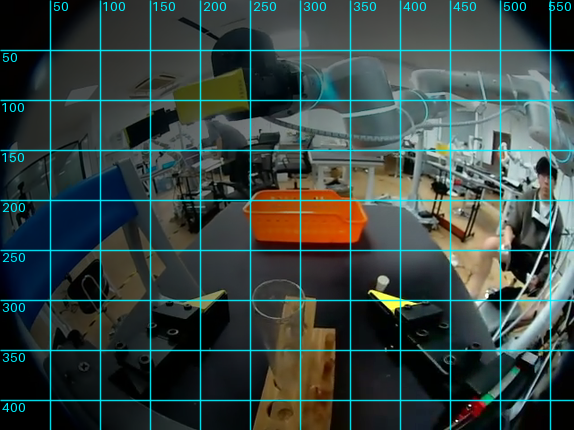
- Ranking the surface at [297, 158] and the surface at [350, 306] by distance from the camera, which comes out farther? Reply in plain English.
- When the surface at [297, 158] and the surface at [350, 306] are compared by camera distance, the farther is the surface at [297, 158].
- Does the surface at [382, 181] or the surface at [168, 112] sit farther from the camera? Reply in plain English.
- Comparing the surface at [168, 112] and the surface at [382, 181], the more distant object is the surface at [382, 181].
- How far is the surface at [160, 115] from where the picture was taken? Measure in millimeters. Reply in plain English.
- The camera sees the surface at [160, 115] at a depth of 122 millimeters.
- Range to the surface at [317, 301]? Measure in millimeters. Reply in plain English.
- Looking through the camera, the surface at [317, 301] is about 311 millimeters away.
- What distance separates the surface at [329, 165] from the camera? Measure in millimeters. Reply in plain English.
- From the viewpoint of this photo, the surface at [329, 165] is 1653 millimeters away.
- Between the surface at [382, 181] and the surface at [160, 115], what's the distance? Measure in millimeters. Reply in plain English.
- The distance of the surface at [382, 181] from the surface at [160, 115] is about 4096 millimeters.
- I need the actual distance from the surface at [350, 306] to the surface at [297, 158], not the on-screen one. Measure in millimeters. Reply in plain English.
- The surface at [297, 158] lies at a distance from the surface at [350, 306] of about 2734 millimeters.
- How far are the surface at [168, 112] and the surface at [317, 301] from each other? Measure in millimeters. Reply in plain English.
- From the surface at [168, 112] to the surface at [317, 301] it is 343 millimeters.
